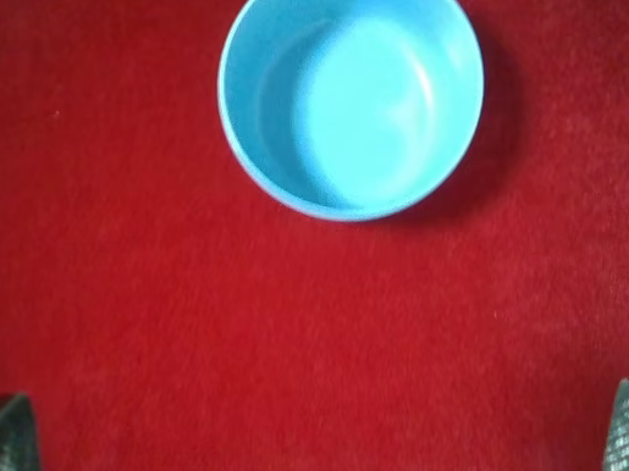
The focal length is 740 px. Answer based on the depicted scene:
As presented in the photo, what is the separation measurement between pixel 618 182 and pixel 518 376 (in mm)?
110

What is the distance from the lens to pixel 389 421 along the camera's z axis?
368 millimetres

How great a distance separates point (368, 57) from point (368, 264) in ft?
0.342

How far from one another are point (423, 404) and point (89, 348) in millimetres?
167

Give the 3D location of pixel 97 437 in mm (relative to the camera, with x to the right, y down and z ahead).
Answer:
(-106, 99, 362)

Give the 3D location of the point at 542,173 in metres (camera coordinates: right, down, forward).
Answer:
(0.115, -0.031, 0.381)

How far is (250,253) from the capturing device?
37.2 centimetres

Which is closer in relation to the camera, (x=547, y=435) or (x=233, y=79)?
(x=233, y=79)

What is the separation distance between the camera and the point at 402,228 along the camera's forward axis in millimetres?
376

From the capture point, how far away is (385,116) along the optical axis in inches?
14.87

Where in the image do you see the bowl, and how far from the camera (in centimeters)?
(351,87), 37.8 centimeters

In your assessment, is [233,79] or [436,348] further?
[436,348]

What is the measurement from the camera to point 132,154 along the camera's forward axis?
1.226 ft

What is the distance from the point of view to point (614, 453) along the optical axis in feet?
0.414

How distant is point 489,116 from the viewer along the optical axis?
38.2 centimetres

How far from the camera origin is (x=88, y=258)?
14.52 inches

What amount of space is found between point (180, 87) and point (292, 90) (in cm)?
5.7
